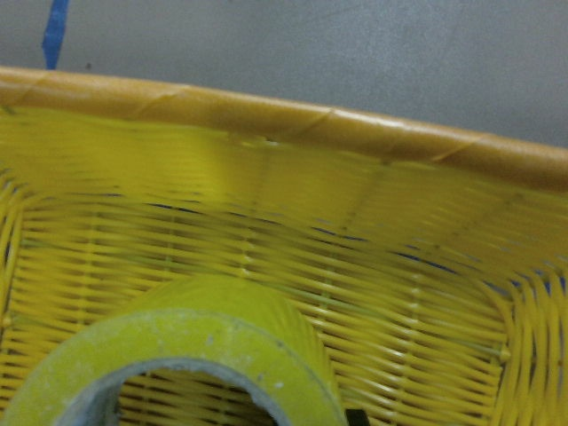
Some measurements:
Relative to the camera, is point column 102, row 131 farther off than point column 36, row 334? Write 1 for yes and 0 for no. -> 0
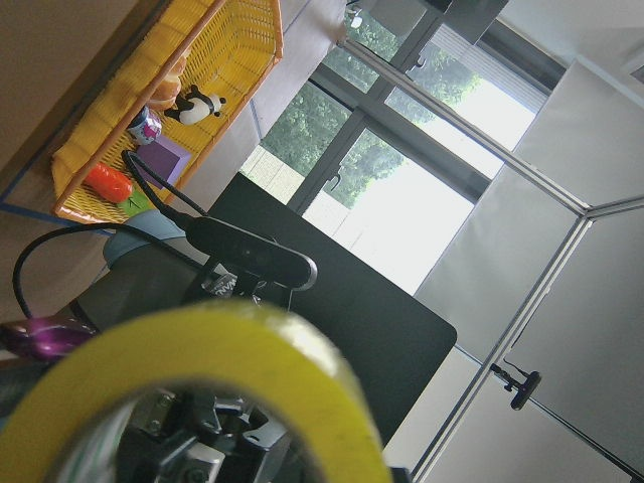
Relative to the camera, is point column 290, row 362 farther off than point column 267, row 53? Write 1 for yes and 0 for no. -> 0
